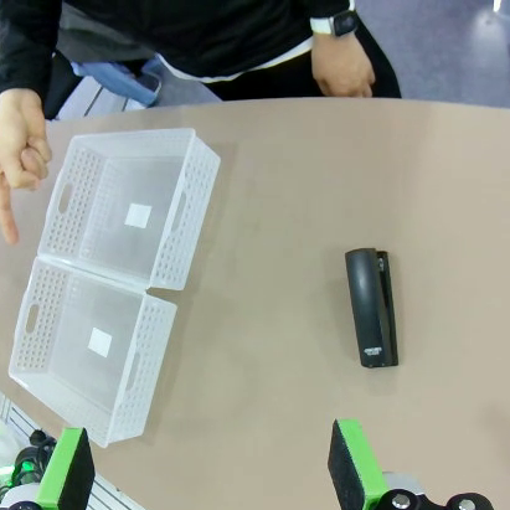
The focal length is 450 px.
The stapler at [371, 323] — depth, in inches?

Roughly 16.0 inches from the viewpoint.

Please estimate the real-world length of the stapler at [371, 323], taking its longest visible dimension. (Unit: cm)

I make the stapler at [371, 323] about 11.3 centimeters.

